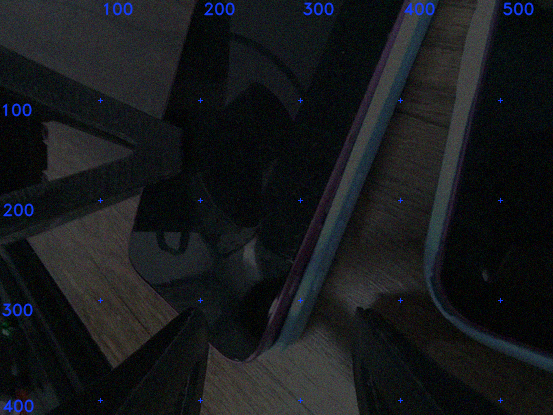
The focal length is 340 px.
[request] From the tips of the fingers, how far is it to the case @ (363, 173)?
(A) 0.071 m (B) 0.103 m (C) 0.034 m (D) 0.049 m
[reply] (D) 0.049 m
